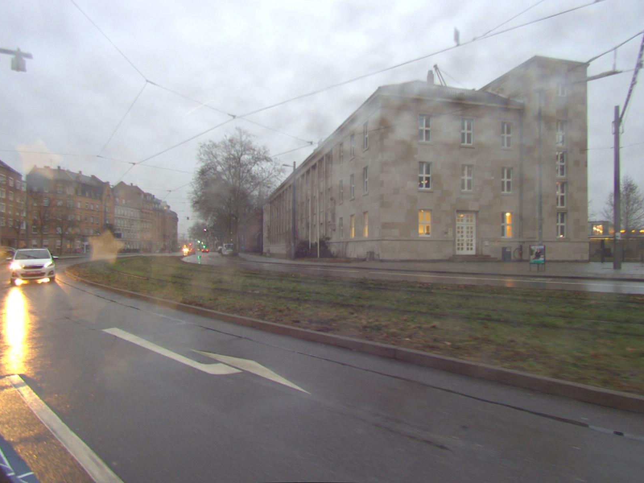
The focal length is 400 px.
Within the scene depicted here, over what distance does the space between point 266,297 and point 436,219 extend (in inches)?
878

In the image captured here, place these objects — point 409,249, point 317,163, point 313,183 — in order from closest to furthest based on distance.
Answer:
point 409,249 < point 317,163 < point 313,183

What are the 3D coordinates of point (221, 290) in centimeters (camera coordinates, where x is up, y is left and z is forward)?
(-152, 322, 1281)

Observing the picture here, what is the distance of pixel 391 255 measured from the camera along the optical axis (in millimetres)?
29445

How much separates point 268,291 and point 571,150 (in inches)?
1192

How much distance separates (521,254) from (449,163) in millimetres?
9255

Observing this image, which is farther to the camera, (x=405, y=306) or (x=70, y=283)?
(x=70, y=283)

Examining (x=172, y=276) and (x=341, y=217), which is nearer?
(x=172, y=276)

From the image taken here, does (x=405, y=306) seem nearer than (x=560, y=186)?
Yes

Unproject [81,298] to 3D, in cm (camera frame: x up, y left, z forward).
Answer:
(-160, 694, 1140)

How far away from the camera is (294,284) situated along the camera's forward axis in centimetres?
1492

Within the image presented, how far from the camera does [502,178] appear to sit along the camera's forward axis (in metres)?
32.1

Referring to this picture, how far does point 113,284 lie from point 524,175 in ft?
99.9

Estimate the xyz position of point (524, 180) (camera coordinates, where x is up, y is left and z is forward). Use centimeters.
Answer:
(468, -1608, 3240)

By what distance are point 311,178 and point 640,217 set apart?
190 feet

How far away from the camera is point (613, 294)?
1139cm

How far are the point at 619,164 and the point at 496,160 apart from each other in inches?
387

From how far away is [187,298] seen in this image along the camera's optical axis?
10.5 metres

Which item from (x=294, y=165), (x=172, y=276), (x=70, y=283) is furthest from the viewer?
(x=294, y=165)

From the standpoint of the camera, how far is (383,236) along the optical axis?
29.3 metres

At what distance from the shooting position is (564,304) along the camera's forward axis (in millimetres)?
9539

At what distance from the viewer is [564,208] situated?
3184 centimetres

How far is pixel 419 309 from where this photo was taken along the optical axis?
8.73m
